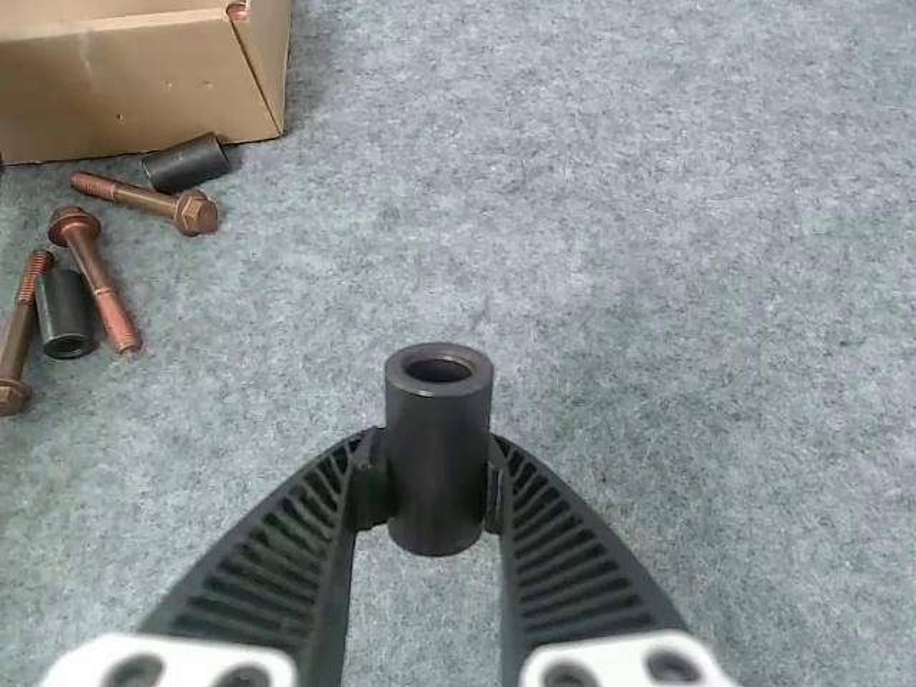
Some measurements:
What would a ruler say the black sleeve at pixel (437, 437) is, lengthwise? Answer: It's about 4.1 centimetres long.
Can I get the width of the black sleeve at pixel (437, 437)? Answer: It measures about 2.0 centimetres.
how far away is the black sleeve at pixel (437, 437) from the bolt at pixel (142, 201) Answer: That's roughly 23.6 centimetres.
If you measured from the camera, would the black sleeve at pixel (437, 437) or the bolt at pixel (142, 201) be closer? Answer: The black sleeve is closest.
